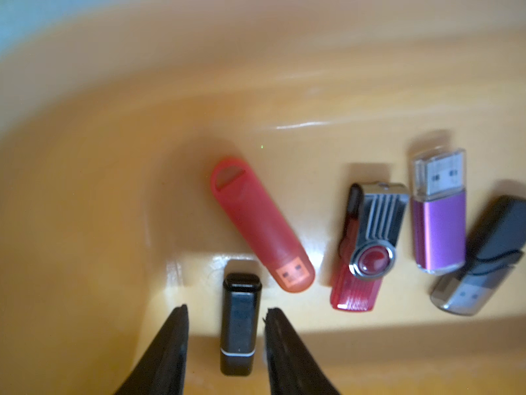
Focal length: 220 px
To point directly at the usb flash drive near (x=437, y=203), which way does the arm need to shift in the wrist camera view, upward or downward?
up
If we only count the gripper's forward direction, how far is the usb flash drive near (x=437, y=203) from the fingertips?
approximately 0.5 in
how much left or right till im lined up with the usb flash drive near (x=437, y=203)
right 3.1 in
